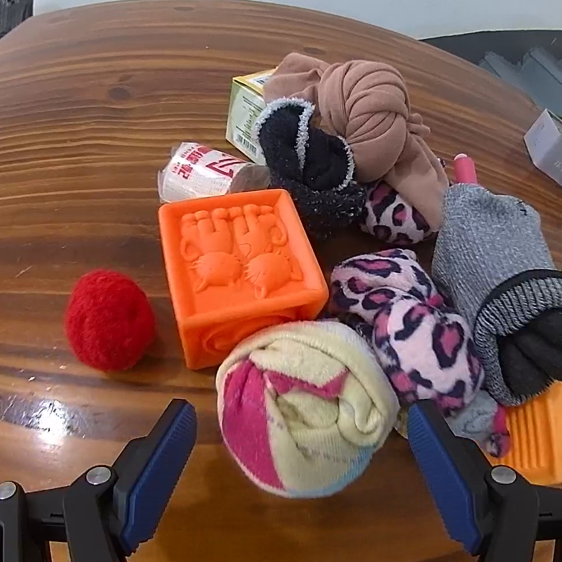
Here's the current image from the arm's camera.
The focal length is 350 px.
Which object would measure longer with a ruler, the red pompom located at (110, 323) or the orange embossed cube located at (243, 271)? The orange embossed cube
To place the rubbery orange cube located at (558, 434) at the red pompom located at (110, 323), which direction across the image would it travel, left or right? Left
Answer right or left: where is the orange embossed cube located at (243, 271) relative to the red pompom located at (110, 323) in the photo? Right
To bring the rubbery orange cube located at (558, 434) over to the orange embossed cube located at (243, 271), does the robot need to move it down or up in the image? Up
